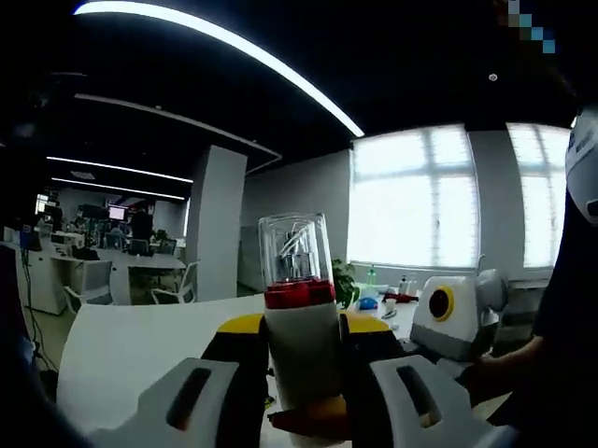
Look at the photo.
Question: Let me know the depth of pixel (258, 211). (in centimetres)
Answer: around 407.1 centimetres

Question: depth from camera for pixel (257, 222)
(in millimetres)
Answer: around 4043 millimetres

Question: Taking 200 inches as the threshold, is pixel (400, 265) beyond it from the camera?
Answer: no

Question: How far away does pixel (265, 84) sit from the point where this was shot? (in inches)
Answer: around 76.2 inches

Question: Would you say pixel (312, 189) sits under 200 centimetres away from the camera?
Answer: no

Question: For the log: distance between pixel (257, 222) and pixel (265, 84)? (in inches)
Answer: around 107.7 inches

